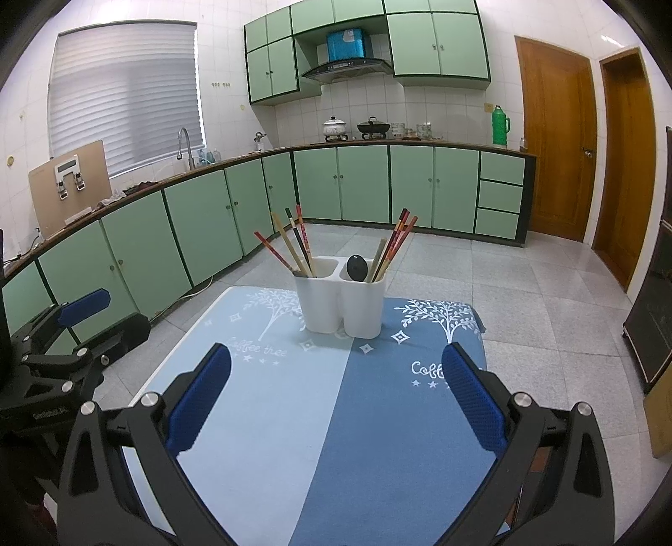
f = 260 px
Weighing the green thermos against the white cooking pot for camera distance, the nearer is the green thermos.
